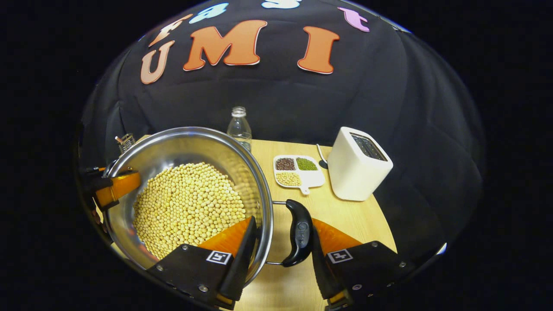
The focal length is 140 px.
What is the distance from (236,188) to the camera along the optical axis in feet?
0.62

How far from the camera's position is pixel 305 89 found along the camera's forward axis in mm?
528

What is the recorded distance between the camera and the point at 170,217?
0.453 ft

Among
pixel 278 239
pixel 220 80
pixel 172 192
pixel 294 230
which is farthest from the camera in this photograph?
pixel 220 80

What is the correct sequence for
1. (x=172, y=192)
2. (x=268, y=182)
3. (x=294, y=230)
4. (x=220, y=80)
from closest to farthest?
(x=294, y=230), (x=172, y=192), (x=268, y=182), (x=220, y=80)

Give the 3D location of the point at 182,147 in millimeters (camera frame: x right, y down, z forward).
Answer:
(-161, -22, 196)

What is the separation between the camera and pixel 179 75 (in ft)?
1.35

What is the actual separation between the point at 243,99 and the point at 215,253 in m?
0.62

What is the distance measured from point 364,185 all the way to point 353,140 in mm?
143

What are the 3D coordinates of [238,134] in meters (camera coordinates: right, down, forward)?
(-0.087, -0.062, 0.301)

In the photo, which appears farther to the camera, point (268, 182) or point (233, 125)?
point (268, 182)

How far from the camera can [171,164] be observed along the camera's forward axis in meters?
0.20

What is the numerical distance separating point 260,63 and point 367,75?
1.658ft

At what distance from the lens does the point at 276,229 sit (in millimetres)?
274

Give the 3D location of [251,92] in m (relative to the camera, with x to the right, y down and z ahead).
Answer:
(-0.113, -0.326, 0.532)

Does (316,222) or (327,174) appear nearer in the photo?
(316,222)

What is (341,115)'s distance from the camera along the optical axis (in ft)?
1.96

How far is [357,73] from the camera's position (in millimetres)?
447

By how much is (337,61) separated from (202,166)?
2.191ft

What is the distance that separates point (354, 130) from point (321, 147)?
0.21 metres

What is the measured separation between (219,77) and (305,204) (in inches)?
25.14

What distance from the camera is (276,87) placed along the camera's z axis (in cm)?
52.5

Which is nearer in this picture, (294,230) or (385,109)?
(294,230)
